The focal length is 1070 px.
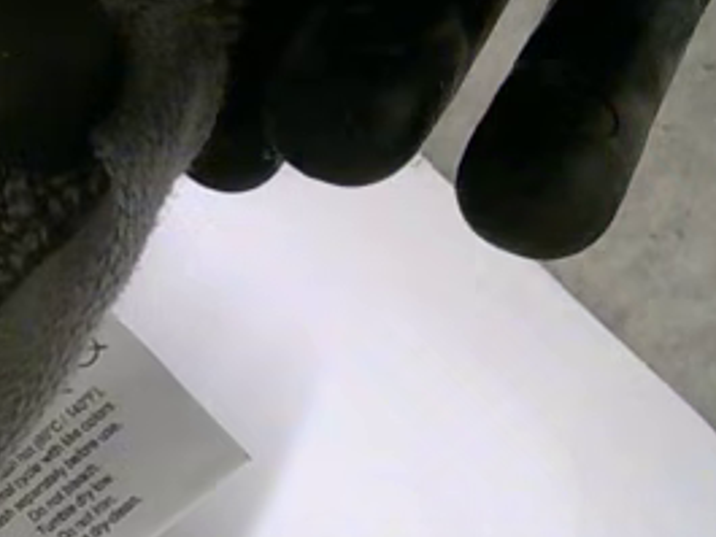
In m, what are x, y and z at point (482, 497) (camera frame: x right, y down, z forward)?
(0.037, 0.069, 0.330)

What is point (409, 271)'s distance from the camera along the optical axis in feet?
1.424

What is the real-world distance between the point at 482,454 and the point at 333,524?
0.101 meters

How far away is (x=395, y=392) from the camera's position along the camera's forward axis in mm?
343

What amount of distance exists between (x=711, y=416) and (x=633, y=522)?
0.194 meters

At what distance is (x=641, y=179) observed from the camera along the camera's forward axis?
0.547m

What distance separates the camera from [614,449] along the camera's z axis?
44.7 centimetres

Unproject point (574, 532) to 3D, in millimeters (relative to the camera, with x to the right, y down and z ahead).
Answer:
(69, 86, 360)

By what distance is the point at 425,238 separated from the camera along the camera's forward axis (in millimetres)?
476

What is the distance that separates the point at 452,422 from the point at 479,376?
50 mm

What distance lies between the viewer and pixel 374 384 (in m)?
0.337

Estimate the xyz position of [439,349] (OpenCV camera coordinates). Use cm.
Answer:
(2.8, 2.9, 39.4)

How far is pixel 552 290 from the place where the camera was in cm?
55.5

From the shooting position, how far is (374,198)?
471mm

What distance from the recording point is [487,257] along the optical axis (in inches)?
20.49
